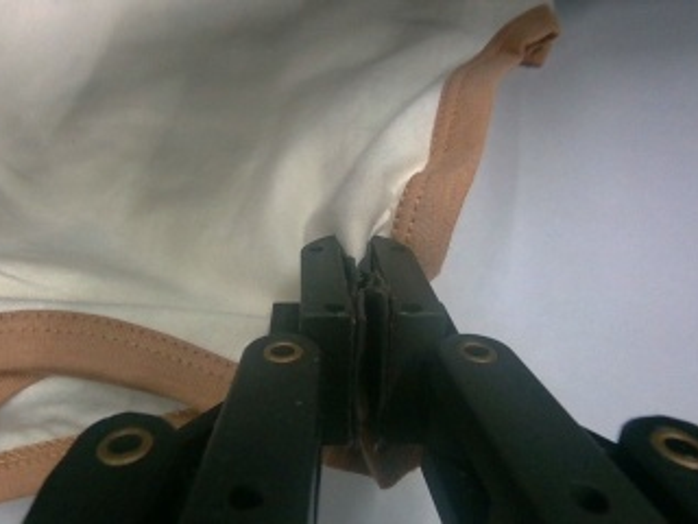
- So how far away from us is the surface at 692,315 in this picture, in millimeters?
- 131 mm
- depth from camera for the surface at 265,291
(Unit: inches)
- 5.1 in
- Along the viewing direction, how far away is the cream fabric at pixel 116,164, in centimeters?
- 16.0 cm
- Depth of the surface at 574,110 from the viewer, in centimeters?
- 16.1 cm
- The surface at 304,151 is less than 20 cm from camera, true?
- yes
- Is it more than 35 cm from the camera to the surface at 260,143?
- no
